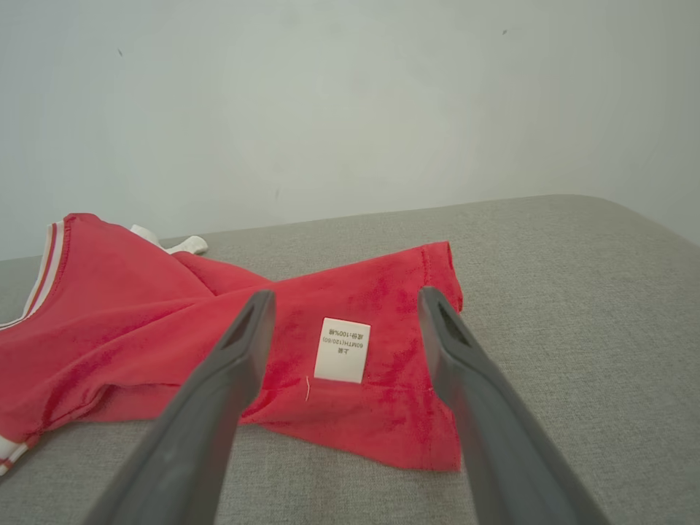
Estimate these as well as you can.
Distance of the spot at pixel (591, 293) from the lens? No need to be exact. Close to 27 centimeters.
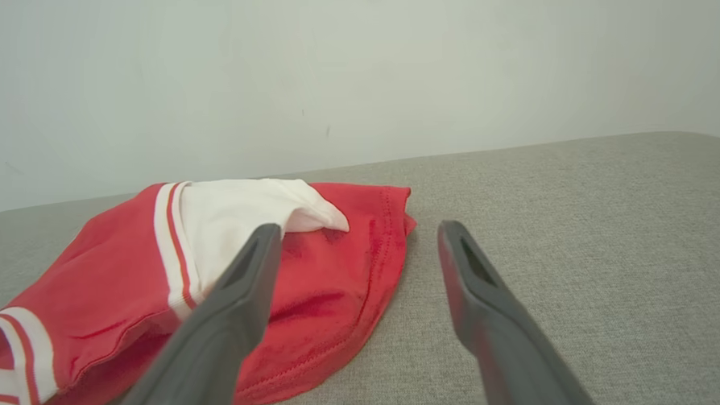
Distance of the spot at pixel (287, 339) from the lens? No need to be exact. Close to 20 centimeters.
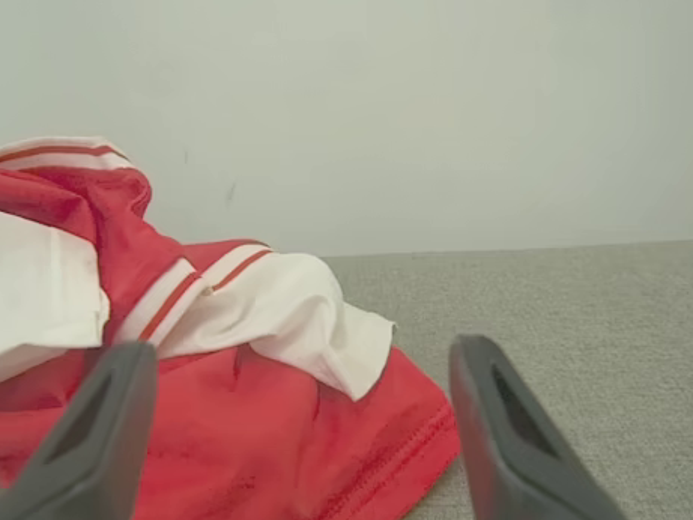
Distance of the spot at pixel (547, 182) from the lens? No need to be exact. Close to 63 centimeters.
